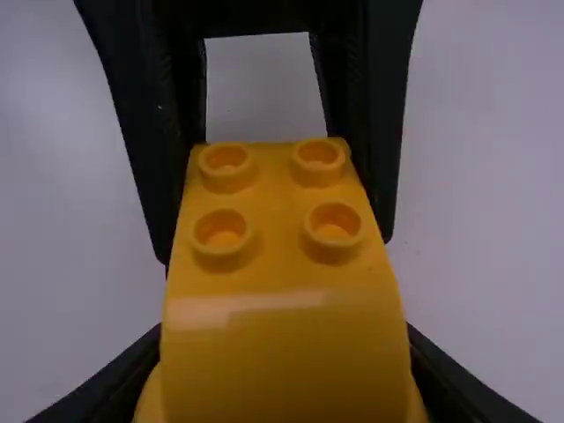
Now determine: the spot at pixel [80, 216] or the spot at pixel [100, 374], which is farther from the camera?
spot at pixel [80, 216]
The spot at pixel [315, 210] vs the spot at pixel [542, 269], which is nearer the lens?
spot at pixel [315, 210]
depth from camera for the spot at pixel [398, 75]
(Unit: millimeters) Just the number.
68
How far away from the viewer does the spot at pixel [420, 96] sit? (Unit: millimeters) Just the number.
190
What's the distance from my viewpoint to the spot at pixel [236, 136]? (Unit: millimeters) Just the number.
169
